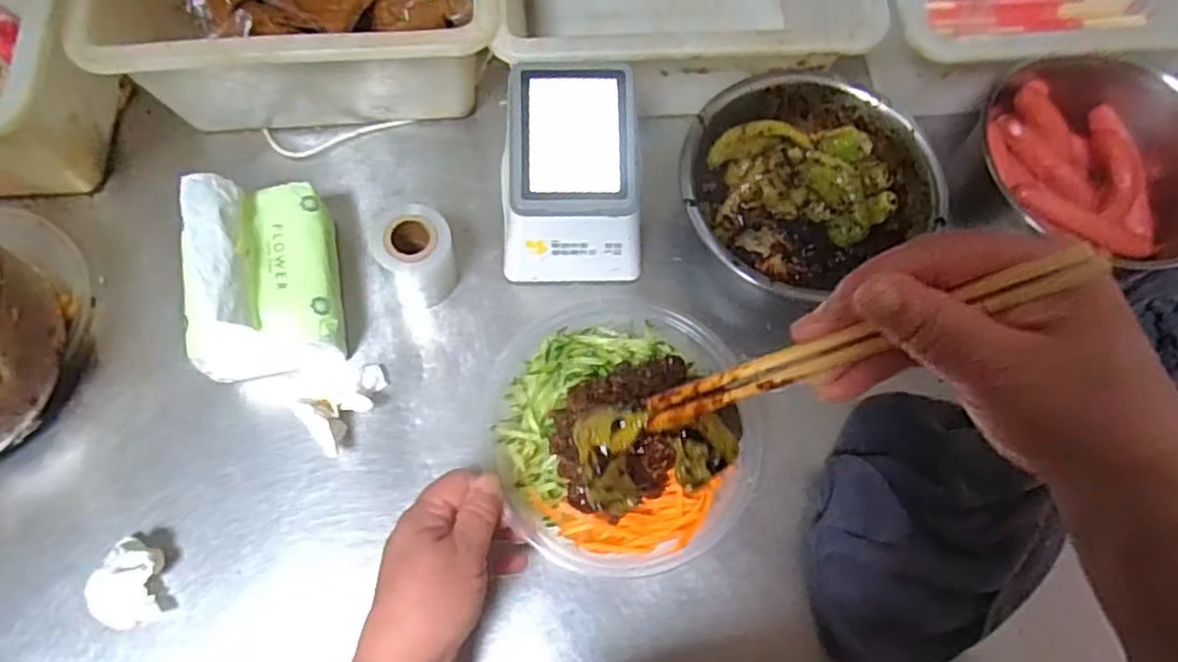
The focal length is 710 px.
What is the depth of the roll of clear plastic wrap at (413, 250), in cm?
50.0
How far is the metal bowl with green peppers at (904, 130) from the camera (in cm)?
53.7
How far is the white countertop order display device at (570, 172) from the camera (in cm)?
50.6
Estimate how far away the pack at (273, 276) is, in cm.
47.3
